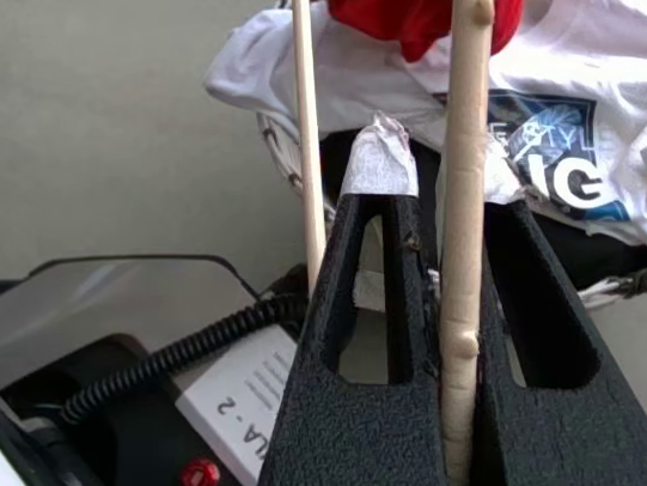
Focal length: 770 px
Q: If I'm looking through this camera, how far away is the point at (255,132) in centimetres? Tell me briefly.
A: The distance from the camera to the point at (255,132) is 94.2cm.
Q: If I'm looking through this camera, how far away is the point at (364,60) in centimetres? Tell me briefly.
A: The distance from the camera to the point at (364,60) is 58.0cm.
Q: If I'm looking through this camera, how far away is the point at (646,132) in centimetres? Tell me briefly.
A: The distance from the camera to the point at (646,132) is 53.7cm.
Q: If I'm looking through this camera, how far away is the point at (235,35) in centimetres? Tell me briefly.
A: The distance from the camera to the point at (235,35) is 58.9cm.
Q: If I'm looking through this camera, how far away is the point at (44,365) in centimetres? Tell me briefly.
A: The distance from the camera to the point at (44,365) is 63.5cm.
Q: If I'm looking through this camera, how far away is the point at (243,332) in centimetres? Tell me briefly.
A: The distance from the camera to the point at (243,332) is 61.2cm.
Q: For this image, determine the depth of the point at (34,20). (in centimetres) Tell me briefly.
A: In camera coordinates, the point at (34,20) has a depth of 101.1cm.
